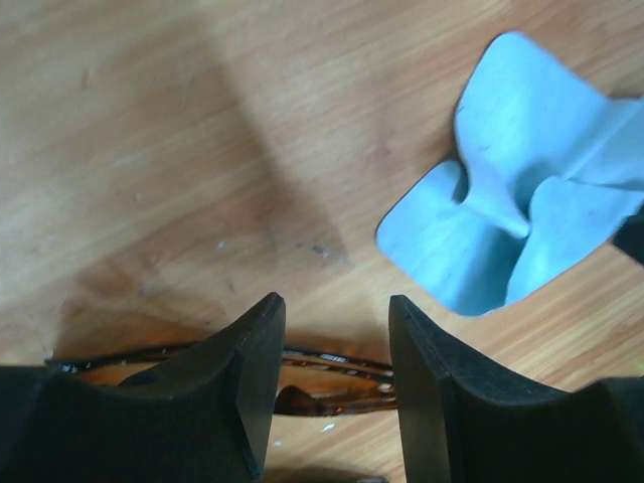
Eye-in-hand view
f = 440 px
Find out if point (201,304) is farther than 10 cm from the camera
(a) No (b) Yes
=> (b)
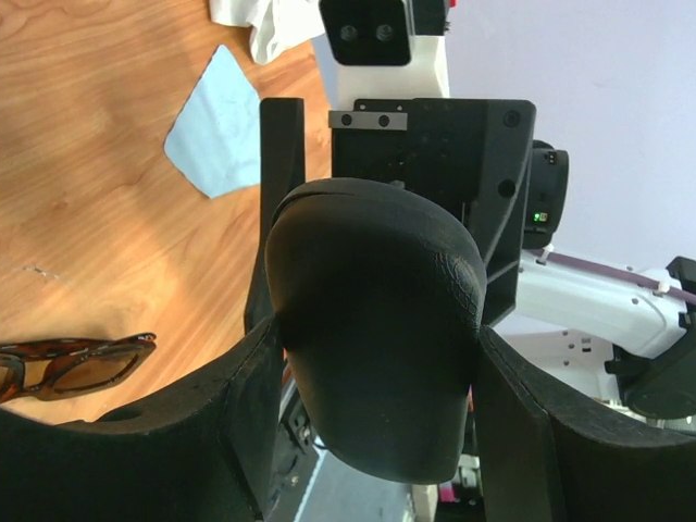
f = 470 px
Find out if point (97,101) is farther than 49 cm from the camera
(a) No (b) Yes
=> (a)
